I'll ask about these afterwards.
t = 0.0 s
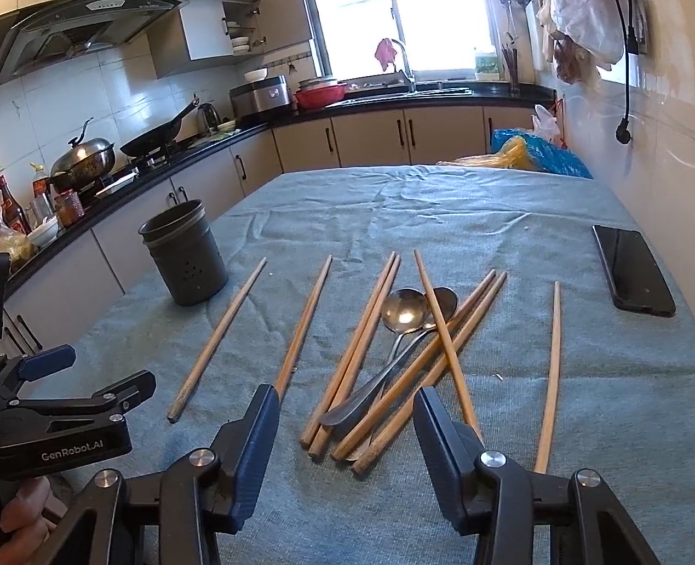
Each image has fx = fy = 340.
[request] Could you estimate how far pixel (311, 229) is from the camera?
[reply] 0.467 m
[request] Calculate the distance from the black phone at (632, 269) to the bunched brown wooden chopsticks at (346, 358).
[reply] 0.319 m
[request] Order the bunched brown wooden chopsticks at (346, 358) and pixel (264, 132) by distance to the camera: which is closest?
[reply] the bunched brown wooden chopsticks at (346, 358)
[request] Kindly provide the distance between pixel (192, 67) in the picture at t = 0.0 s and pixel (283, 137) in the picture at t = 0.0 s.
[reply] 0.769 m
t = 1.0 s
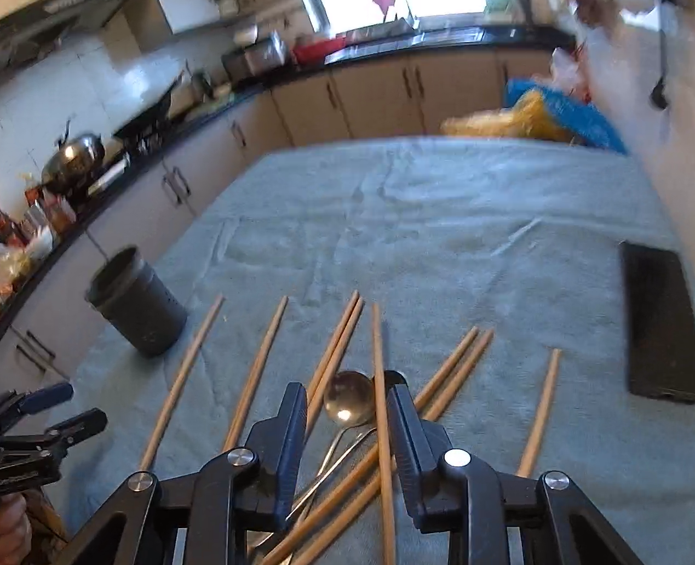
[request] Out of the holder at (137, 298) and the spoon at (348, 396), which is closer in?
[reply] the spoon
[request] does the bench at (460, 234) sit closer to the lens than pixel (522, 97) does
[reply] yes
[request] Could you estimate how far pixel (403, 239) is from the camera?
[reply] 0.347 m
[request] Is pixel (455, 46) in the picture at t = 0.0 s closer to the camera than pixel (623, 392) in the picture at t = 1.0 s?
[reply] no
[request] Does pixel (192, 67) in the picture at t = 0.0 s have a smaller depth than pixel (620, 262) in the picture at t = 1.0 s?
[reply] no
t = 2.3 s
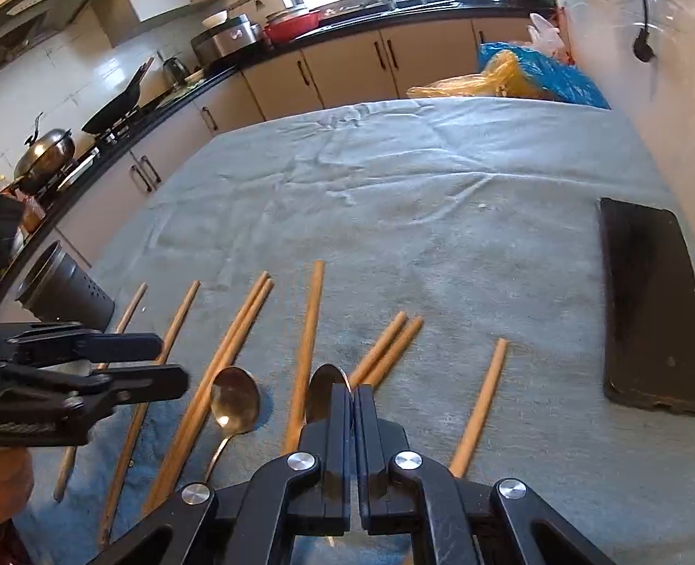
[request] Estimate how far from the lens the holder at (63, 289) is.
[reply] 0.242 m
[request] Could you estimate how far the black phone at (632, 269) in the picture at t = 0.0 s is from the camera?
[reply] 0.267 m
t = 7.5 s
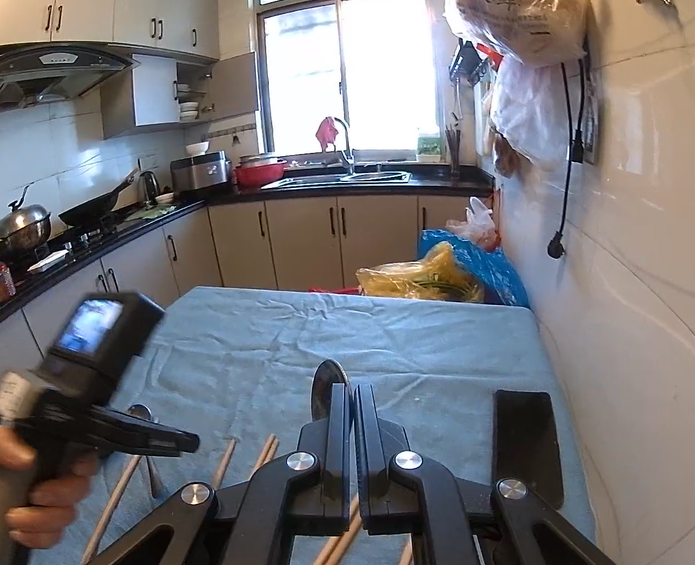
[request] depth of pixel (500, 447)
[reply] 0.296 m
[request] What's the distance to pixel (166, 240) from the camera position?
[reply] 1.388 m
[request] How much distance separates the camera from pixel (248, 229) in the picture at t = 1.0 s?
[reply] 0.456 m
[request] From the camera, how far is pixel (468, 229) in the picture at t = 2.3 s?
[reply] 0.230 m
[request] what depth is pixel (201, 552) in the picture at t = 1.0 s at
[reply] 0.040 m
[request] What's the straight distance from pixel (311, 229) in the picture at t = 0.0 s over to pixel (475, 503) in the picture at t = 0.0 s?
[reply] 0.431 m
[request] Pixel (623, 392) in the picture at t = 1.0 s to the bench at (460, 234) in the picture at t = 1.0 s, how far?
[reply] 0.218 m
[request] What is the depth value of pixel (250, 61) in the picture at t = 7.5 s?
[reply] 1.791 m
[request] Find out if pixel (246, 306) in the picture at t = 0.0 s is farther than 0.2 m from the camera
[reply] yes
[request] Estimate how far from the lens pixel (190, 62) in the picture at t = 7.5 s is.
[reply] 1.669 m
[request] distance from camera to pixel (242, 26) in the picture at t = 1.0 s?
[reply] 1.702 m
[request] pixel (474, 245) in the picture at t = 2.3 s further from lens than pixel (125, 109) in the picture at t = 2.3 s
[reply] no
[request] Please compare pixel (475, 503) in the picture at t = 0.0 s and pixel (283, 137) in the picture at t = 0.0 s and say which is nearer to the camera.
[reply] pixel (475, 503) in the picture at t = 0.0 s
